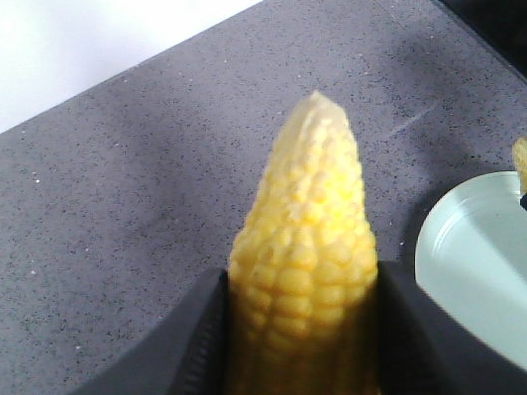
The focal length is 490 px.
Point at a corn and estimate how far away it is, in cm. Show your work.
Pixel: (301, 374)
Edge pixels: (230, 262), (375, 262)
Size in pixels = 375 - 230 = 145 px
Physical size ≈ 3.2 cm
Depth = focal length · physical size / size in pixels = 490 · 3.2 / 145 = 10.8 cm
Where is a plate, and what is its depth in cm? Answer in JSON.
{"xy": [485, 264], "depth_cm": 41.9}
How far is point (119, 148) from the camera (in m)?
0.480
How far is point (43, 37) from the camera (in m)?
0.438
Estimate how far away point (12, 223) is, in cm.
44.4
